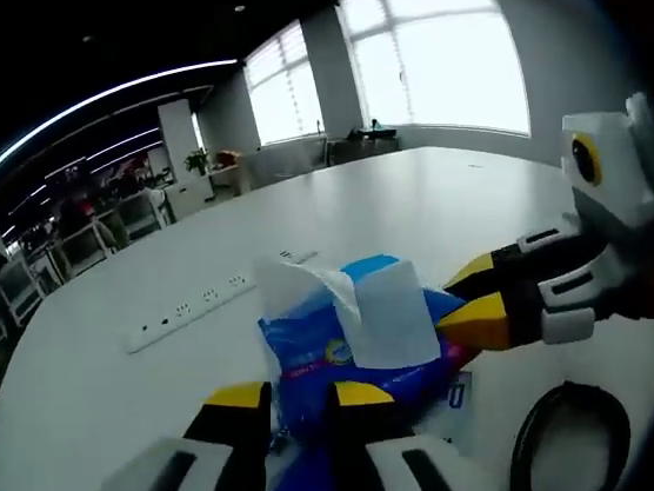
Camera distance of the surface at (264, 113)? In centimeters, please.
352.1

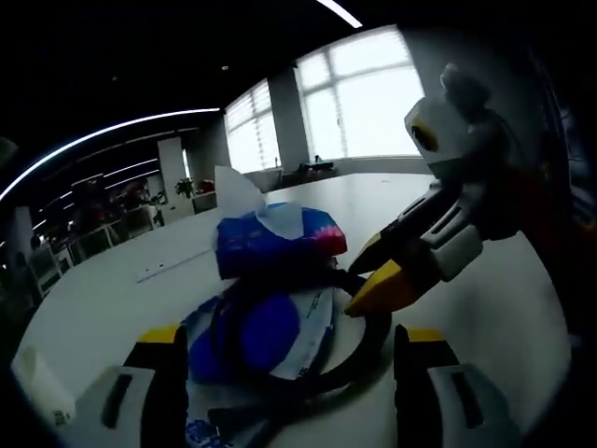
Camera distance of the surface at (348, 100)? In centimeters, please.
200.3

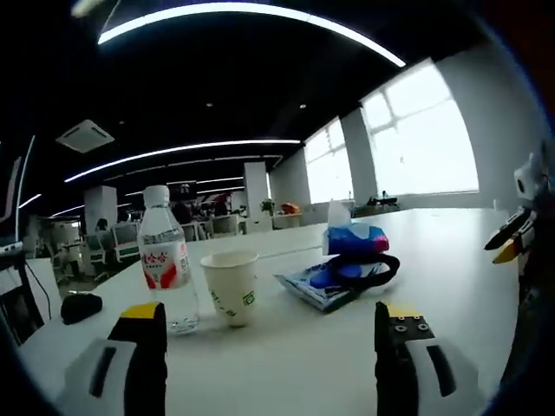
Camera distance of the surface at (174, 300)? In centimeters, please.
17.0

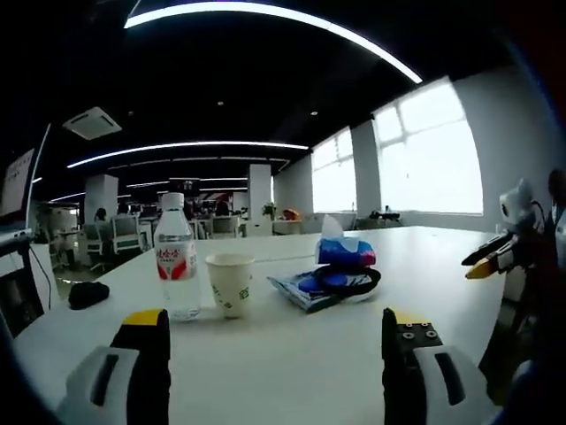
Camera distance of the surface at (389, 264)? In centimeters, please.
47.2

